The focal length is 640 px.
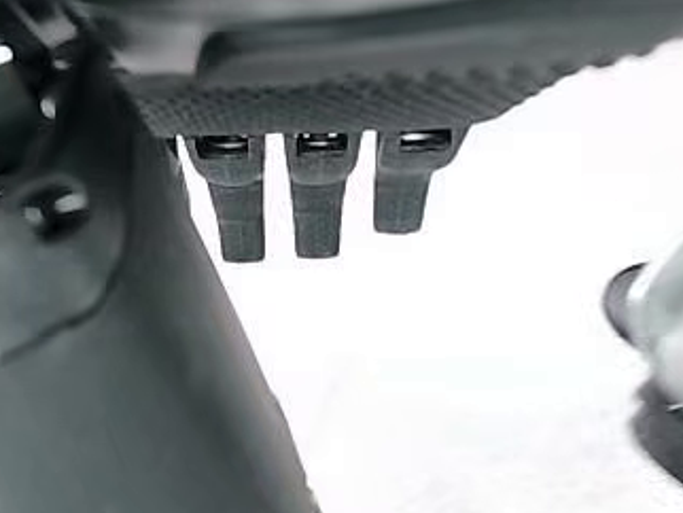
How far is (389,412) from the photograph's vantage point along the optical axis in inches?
21.89

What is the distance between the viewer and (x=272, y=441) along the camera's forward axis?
69 mm

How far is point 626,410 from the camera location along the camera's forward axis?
50.7cm

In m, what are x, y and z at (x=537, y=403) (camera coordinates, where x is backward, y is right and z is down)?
(-0.525, 0.152, 0.117)

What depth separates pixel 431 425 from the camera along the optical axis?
54.6cm

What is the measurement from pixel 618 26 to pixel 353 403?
0.532 metres

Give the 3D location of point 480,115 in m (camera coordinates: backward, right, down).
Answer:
(-0.080, 0.016, -0.016)

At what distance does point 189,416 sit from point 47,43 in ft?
0.114

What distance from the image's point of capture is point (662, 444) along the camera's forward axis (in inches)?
10.58

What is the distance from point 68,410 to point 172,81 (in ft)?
0.110

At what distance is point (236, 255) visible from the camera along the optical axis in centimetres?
16.4

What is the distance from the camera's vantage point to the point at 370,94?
0.071 m

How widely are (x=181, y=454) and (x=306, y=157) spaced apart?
0.079 metres

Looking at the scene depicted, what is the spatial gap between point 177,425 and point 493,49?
0.140 feet

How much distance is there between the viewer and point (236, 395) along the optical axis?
64mm

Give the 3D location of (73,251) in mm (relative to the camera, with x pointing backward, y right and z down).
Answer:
(-49, -21, -1)

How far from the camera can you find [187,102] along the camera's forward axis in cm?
7.2
